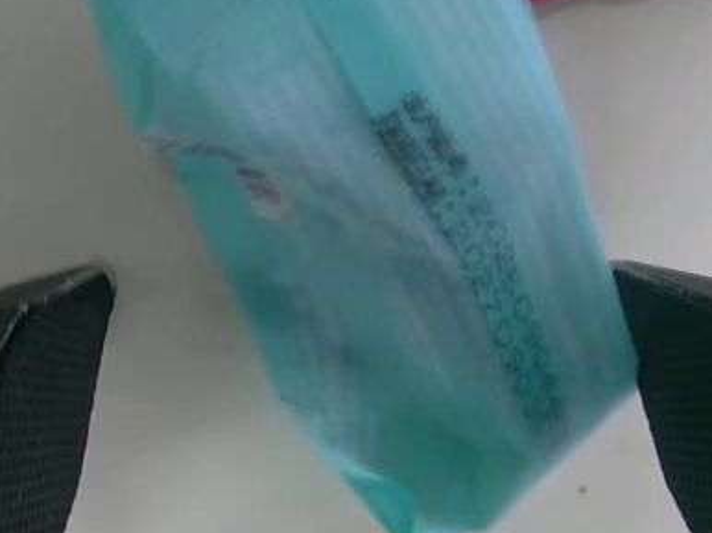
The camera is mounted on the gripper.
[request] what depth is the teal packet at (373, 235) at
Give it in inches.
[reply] 3.1 inches
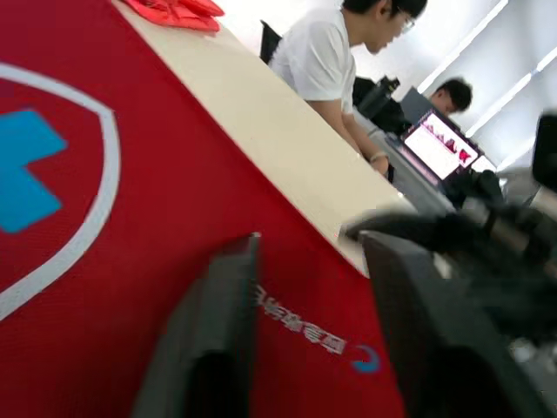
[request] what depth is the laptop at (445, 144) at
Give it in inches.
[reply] 47.2 inches
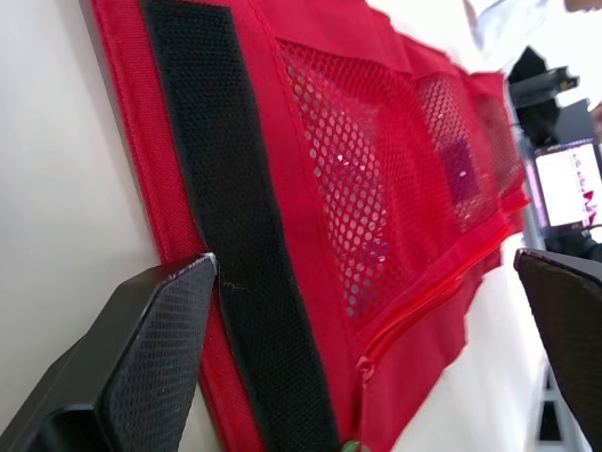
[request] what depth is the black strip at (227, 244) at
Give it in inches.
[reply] 4.2 inches
